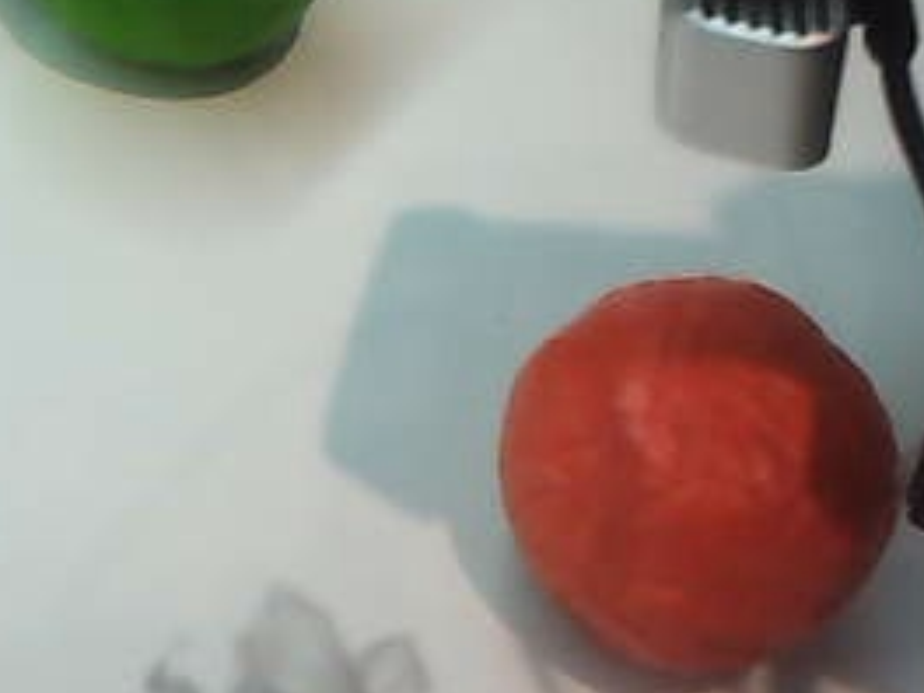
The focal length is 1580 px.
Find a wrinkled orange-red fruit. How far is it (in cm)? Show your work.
Pixel: (701, 456)
Edges: (556, 332), (836, 612)
Size in the image = √((836 − 556)² + (612 − 332)²) = 396 px
Actual size ≈ 6.9 cm
Depth = focal length × actual size ÷ size in the image = 1580 × 6.9 ÷ 396 = 27.5 cm
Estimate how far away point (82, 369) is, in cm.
32.6
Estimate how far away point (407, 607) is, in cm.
31.1
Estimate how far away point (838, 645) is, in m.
0.330
